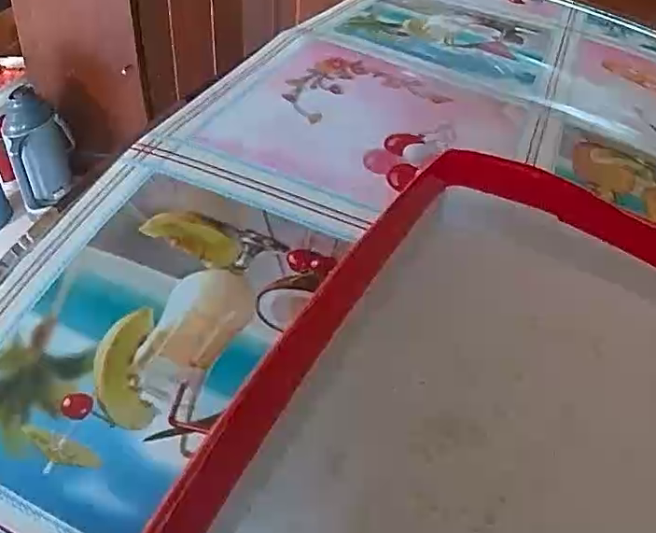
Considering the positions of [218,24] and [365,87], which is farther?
[218,24]

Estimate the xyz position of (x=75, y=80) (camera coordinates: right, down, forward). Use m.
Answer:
(-0.647, -0.516, 1.337)

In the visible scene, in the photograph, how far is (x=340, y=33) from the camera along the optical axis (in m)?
0.328

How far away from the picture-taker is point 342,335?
6.33 inches

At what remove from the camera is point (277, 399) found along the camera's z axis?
0.426 feet

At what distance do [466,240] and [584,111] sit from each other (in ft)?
0.517

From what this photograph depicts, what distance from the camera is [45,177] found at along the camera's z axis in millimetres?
1348

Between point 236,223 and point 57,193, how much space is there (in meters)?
1.390

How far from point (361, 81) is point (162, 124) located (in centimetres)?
10.2

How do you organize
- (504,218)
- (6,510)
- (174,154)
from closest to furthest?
(6,510) → (504,218) → (174,154)

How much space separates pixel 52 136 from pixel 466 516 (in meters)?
1.452

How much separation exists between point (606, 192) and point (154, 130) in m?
0.196

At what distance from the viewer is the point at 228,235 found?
7.61 inches

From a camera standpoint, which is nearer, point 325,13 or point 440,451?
point 440,451

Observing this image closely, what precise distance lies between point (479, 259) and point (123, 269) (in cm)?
11.7

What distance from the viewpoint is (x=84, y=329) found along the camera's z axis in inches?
6.33

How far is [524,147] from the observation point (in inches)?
10.08

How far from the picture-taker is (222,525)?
119mm

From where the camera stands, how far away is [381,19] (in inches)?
14.04

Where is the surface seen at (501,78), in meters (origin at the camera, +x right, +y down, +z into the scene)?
(0.094, -0.113, 0.311)

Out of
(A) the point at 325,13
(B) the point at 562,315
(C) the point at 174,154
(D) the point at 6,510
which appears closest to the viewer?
(D) the point at 6,510

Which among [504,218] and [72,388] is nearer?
[72,388]

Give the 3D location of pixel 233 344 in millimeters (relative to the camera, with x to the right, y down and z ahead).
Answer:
(-27, 22, 163)
